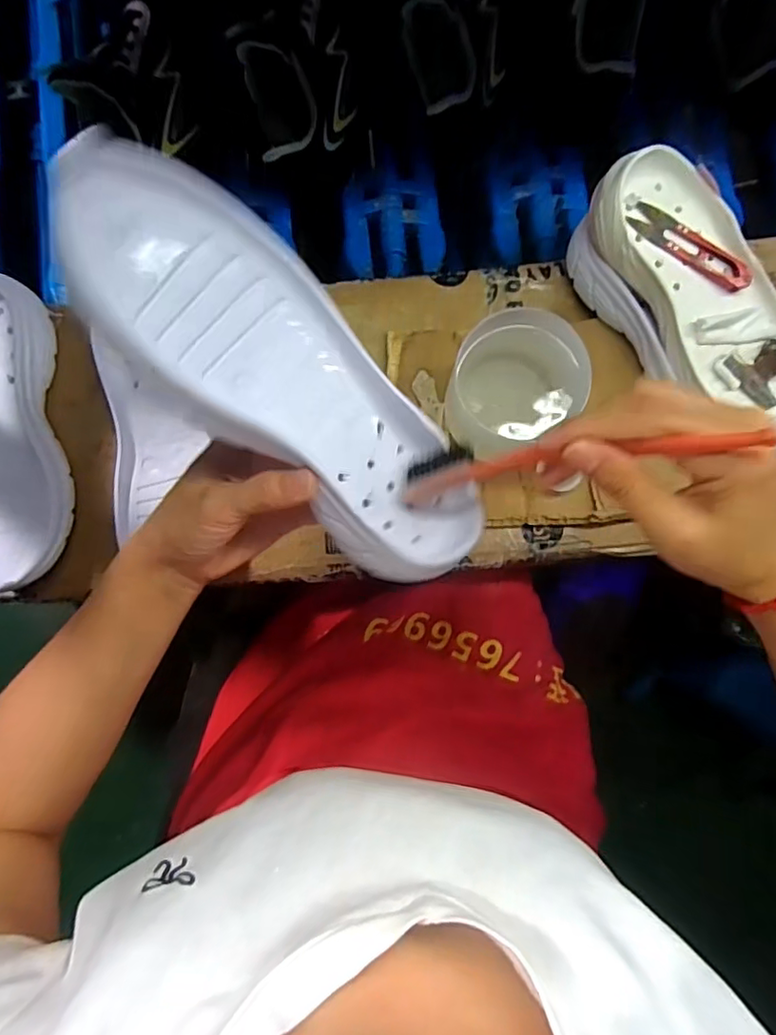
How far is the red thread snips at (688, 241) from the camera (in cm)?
42.1
